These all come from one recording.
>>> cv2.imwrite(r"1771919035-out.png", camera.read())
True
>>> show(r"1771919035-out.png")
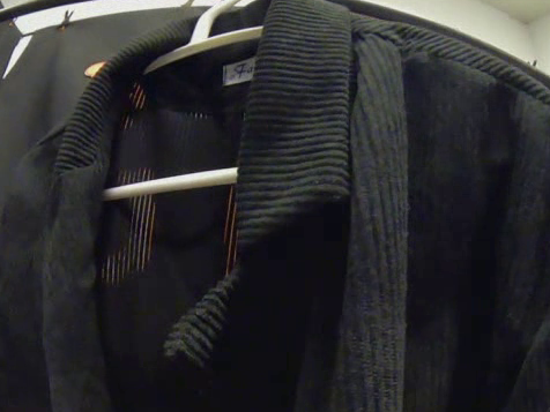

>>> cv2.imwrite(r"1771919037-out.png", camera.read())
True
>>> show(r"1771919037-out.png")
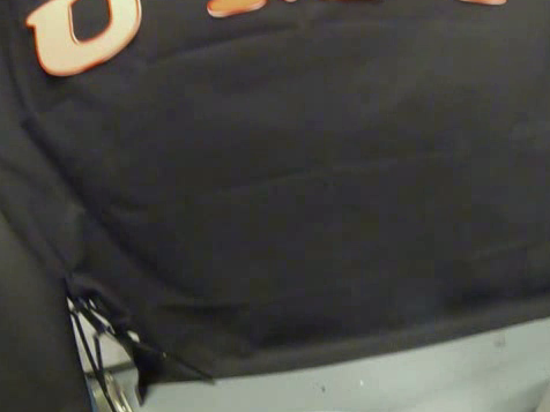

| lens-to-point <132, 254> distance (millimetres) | 957 |
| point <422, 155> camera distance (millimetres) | 862 |
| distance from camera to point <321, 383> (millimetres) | 927 |
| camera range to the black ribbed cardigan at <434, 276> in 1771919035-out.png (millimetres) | 118 |
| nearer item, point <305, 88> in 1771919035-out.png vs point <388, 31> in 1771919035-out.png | point <305, 88> in 1771919035-out.png |
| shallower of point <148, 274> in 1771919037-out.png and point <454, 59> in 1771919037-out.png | point <454, 59> in 1771919037-out.png |
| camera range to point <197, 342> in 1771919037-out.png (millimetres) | 1057 |
